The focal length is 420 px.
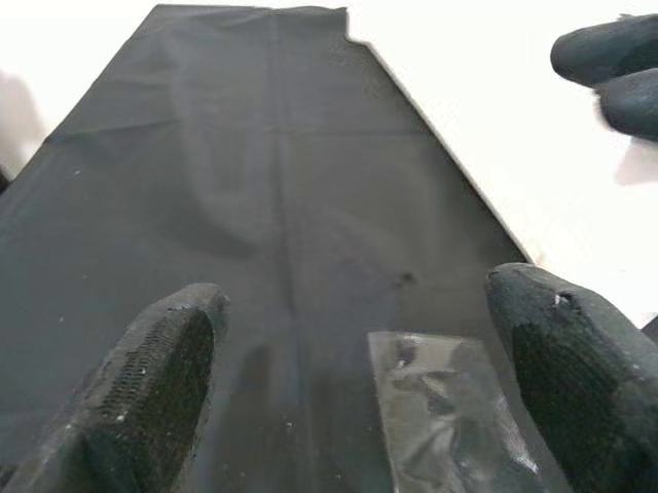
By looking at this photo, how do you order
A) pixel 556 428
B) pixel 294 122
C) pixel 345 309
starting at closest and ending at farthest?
pixel 556 428 → pixel 345 309 → pixel 294 122

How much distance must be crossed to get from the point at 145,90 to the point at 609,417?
43.8 centimetres

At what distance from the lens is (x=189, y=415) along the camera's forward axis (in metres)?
0.076

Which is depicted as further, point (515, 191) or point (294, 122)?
point (294, 122)

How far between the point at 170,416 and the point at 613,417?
6.9 centimetres

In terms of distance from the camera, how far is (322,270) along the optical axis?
9.69 inches

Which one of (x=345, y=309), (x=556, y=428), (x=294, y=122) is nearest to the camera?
(x=556, y=428)

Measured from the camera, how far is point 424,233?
27.3 centimetres

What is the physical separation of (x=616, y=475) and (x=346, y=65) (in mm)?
460

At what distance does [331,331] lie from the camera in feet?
0.712

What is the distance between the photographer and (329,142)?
34.8 centimetres

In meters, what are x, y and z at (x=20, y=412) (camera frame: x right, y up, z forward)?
(-0.139, -0.074, 0.185)

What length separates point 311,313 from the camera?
225 mm

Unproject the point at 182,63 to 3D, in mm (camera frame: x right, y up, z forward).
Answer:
(-161, 196, 445)

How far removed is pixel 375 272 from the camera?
24.7 cm

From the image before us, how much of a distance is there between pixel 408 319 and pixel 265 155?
0.180 meters

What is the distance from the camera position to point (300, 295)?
23.3 cm

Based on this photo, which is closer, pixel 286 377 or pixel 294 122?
pixel 286 377

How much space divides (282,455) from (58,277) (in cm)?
16.5

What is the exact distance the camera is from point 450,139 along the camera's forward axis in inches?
13.07

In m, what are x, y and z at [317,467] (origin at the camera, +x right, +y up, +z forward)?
(-0.007, -0.091, 0.171)

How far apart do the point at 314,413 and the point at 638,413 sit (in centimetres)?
14.8

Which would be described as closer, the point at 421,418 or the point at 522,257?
the point at 421,418
